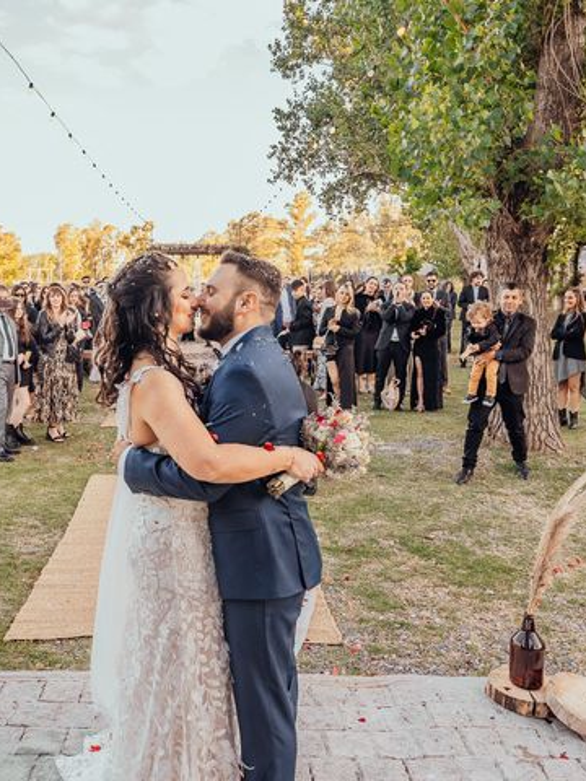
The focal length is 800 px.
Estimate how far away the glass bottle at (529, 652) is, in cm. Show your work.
Edge pixels: (528, 613), (525, 690)
True span ~ 35.5 cm
Span in pixels = sqrt((528 - 525)**2 + (690 - 613)**2) = 77 px
Depth = focal length * true span / span in pixels = 800 * 35.5 / 77 = 368.8 cm
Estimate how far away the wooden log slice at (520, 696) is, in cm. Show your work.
Edge pixels: (487, 676), (550, 715)
True span ~ 33.9 cm
Span in pixels = sqrt((550 - 487)**2 + (715 - 676)**2) = 74 px
Depth = focal length * true span / span in pixels = 800 * 33.9 / 74 = 366.5 cm
